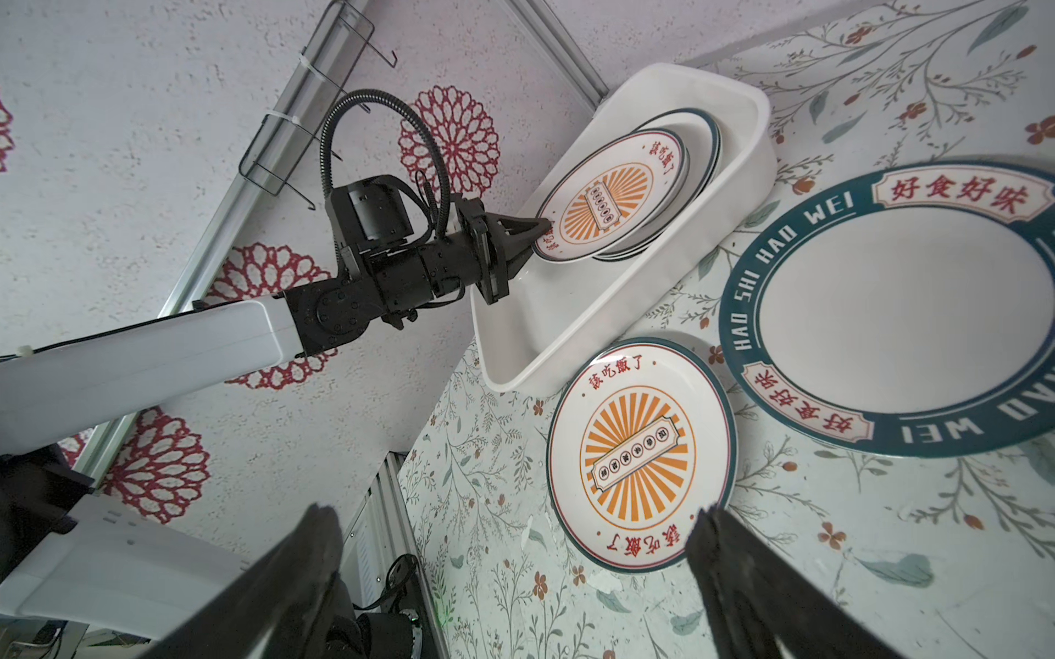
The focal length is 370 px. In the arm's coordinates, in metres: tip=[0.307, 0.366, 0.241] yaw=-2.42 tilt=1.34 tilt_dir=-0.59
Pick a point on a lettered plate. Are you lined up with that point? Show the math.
Lettered plate: pixel (888, 300)
Spot straight below the gripper: (810, 614)
Gap right in the image ≈ 0.117 m
Gap up in the image ≈ 0.136 m
Image right, in the arm's axes = (cos(yaw), sin(yaw)) = (cos(-2.42), sin(-2.42)) = (-0.751, -0.661)
Image up, in the arm's axes = (-sin(yaw), cos(yaw)) = (0.661, -0.751)
Move = gap right * image right + gap up * image up = 0.117 * (-0.751, -0.661) + 0.136 * (0.661, -0.751) = (0.002, -0.179) m
Target = tip + move = (0.307, 0.366) + (0.002, -0.179) = (0.309, 0.187) m
Distance to move = sqrt(0.002^2 + (-0.179)^2) = 0.179 m
Lined up (within 0.02 m)? 0.179 >= 0.02, so no
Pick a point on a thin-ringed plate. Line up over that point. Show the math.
Thin-ringed plate: pixel (628, 179)
Spot straight below the gripper: (810, 614)
Gap right in the image ≈ 0.014 m (measured parallel to the ground, though from here the point appears left of the landing spot)
Gap up in the image ≈ 0.364 m
Image right, in the arm's axes = (cos(yaw), sin(yaw)) = (cos(-2.42), sin(-2.42)) = (-0.751, -0.661)
Image up, in the arm's axes = (-sin(yaw), cos(yaw)) = (0.661, -0.751)
Move = gap right * image right + gap up * image up = 0.014 * (-0.751, -0.661) + 0.364 * (0.661, -0.751) = (0.230, -0.283) m
Target = tip + move = (0.307, 0.366) + (0.230, -0.283) = (0.537, 0.083) m
Distance to move = sqrt(0.230^2 + (-0.283)^2) = 0.365 m
Lined up to begin with (within 0.02 m)? 0.365 >= 0.02, so no
